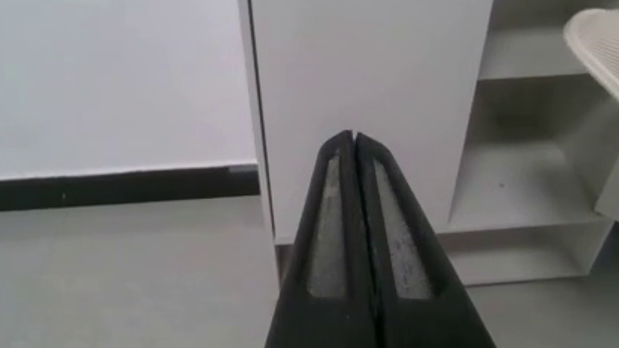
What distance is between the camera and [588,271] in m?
0.737

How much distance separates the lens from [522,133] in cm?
78.0

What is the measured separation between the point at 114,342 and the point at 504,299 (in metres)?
0.569

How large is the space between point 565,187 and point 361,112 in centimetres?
36.2

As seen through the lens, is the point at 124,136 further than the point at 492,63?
Yes

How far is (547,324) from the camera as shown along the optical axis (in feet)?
2.303

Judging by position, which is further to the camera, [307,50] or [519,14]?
[519,14]

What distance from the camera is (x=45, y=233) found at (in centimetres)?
82.3

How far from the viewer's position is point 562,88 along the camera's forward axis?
723 millimetres

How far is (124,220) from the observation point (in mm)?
844

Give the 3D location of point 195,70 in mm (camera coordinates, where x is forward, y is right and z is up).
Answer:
(742, -175, 156)

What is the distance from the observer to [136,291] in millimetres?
741

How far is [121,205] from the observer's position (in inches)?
33.93

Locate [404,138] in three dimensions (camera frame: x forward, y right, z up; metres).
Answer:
(0.550, 0.106, 0.040)

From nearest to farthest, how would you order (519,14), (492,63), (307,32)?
1. (307,32)
2. (492,63)
3. (519,14)

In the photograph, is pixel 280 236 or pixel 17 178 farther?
pixel 17 178

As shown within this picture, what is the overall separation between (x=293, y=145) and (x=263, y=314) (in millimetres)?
295

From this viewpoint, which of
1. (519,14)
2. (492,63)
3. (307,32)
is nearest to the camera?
(307,32)

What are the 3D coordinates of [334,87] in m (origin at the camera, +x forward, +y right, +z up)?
(0.503, 0.024, 0.089)

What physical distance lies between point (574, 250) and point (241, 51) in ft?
1.946

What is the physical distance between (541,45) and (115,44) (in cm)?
58.8

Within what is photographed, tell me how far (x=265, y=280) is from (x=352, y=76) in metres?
0.386

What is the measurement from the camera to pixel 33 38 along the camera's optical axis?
0.694 meters
